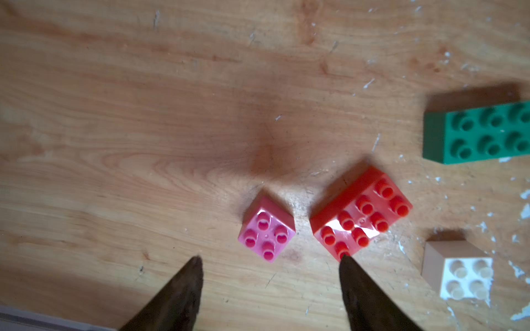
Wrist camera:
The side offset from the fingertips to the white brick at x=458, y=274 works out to 0.135 m to the right.
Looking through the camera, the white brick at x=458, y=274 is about 0.131 m away.
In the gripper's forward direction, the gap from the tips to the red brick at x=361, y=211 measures 0.035 m.
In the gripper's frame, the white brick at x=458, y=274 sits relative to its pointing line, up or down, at 0.039 m down.
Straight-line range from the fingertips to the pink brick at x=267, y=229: 0.035 m.
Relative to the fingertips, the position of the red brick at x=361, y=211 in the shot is higher.
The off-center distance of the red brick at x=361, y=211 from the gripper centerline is 0.063 m to the right.
